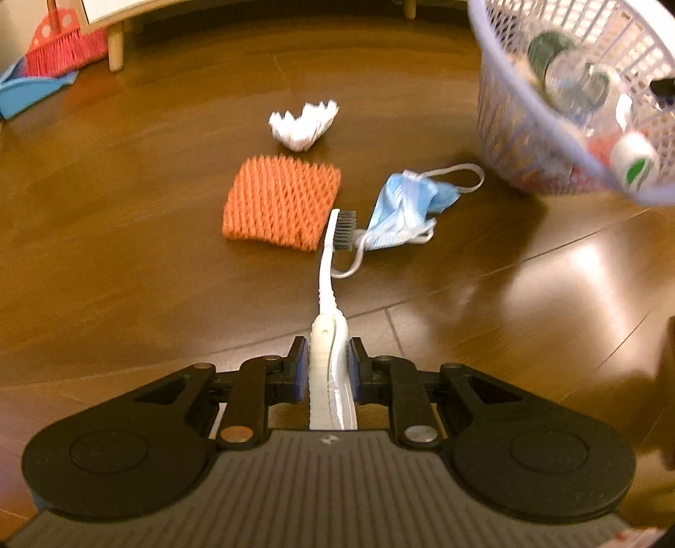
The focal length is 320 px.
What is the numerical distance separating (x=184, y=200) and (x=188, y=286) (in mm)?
91

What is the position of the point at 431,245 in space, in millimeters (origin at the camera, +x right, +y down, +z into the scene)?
(90, -19, 267)

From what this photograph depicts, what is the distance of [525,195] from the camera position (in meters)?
0.313

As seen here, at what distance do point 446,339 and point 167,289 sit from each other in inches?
8.88

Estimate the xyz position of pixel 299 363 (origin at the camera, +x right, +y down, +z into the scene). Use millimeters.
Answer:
(-10, 34, 108)

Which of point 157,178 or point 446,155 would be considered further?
point 446,155

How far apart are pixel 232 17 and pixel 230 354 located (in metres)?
0.714

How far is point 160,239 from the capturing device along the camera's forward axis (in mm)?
253

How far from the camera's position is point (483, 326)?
23.6cm

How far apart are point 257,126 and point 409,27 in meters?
0.511

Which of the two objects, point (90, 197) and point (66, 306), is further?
point (90, 197)

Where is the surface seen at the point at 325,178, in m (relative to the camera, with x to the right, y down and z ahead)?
(-0.003, -0.074, 0.258)

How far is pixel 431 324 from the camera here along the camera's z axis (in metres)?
0.235

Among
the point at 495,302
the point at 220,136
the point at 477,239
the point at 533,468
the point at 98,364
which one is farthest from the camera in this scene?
the point at 220,136

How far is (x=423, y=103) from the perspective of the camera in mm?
378

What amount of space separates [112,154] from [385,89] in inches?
14.62

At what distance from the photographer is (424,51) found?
0.476 meters

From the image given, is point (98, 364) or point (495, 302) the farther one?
point (495, 302)

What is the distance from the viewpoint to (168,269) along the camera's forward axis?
0.790 feet

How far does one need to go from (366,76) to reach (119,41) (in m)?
0.463

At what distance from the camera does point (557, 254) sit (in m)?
0.278

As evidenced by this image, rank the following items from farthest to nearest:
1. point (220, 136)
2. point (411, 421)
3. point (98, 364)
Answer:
point (220, 136)
point (98, 364)
point (411, 421)

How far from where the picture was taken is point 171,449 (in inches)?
1.99
